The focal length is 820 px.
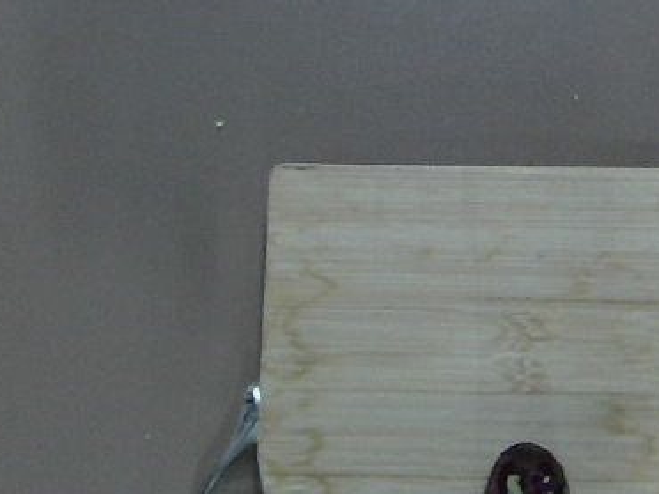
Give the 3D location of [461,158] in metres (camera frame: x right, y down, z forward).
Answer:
(0.040, -0.027, 0.248)

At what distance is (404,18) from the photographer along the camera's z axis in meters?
0.253

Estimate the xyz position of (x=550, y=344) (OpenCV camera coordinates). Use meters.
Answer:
(0.061, 0.027, 0.225)

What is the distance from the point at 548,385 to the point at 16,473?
0.156 m

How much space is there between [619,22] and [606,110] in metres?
0.029

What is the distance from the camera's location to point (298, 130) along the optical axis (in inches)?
9.96

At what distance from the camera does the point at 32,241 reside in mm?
257

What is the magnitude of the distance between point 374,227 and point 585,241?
6.0 centimetres

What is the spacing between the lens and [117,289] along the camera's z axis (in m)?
0.254

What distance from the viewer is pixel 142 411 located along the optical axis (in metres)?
0.251

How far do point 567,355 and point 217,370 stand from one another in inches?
4.01

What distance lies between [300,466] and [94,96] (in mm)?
128

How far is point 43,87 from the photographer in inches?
10.26

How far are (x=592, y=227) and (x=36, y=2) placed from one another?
18.5cm

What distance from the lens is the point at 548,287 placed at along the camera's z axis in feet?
0.743

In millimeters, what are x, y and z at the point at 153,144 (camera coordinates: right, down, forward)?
(-54, -32, 256)

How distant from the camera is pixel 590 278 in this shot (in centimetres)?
22.6

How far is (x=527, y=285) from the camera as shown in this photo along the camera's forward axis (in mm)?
227

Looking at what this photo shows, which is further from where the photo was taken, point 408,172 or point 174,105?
point 174,105
